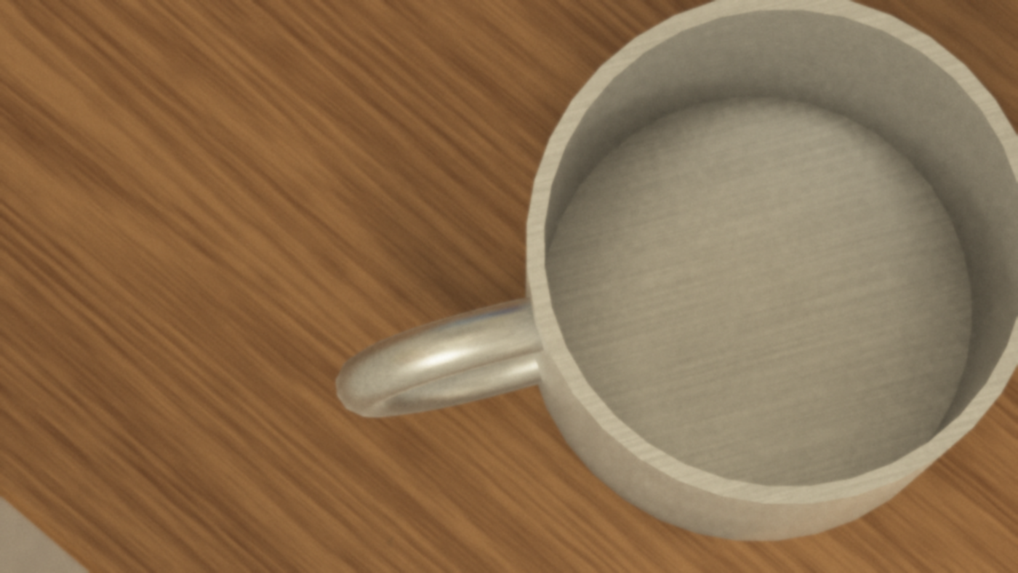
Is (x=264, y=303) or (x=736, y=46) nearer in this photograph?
(x=736, y=46)

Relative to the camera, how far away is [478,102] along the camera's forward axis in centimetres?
71.1

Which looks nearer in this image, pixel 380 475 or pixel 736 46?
pixel 736 46

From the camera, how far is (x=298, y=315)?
705mm

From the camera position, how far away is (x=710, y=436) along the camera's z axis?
69.8 cm

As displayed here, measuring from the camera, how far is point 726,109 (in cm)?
70.7

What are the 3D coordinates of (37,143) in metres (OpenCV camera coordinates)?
(-0.091, -0.028, 0.710)

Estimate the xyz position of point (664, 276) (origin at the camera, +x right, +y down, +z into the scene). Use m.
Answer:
(0.030, -0.002, 0.702)

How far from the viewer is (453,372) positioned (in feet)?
2.085

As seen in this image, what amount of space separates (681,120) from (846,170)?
1.31 inches

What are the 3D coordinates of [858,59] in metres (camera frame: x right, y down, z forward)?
(0.063, -0.041, 0.658)

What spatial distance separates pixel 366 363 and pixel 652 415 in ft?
0.258

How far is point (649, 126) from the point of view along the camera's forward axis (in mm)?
706

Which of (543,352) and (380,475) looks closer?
(543,352)

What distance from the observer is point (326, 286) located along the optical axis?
0.706 metres

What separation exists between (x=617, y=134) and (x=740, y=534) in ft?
0.258

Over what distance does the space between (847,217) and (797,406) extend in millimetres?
38

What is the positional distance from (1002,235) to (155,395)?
0.166m

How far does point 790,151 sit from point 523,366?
2.78 inches

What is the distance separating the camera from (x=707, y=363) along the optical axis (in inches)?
27.55

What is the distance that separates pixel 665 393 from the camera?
69.9cm
